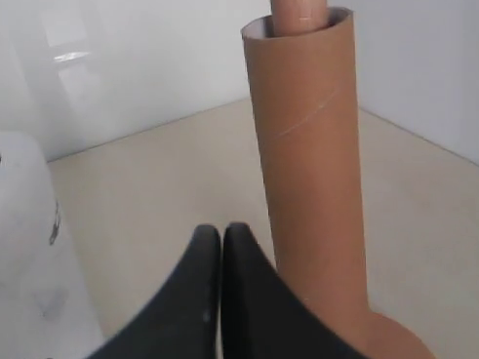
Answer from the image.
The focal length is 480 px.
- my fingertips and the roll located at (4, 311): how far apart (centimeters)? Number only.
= 11.5
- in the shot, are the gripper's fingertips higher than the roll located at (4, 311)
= yes
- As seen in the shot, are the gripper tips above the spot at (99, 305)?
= yes
